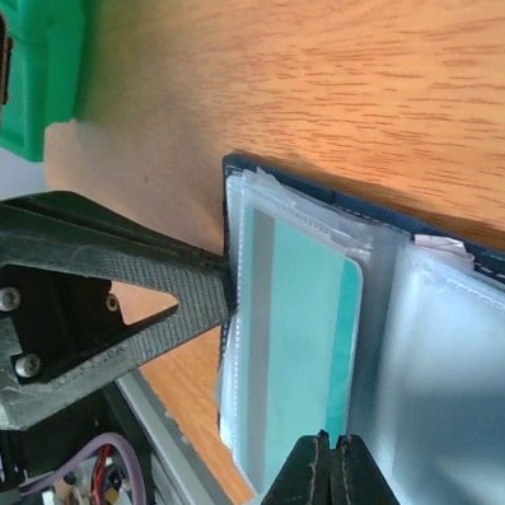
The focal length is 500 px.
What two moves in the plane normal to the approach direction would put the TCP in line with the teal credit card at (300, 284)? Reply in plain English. I'd say 0.7 centimetres left and 2.4 centimetres up.
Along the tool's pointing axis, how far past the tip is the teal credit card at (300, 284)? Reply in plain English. It's 2.9 centimetres.
